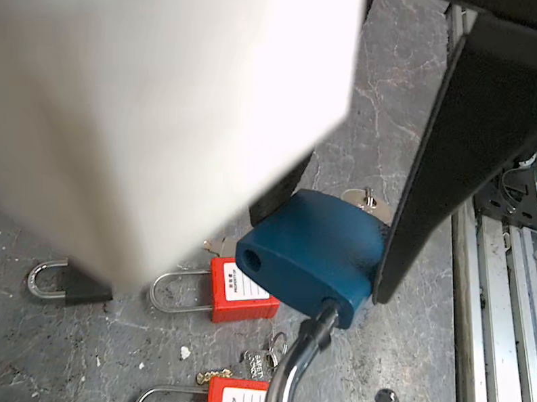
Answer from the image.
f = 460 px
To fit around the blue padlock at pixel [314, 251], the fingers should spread 3.5 cm.
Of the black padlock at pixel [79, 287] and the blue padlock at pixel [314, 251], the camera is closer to the blue padlock.
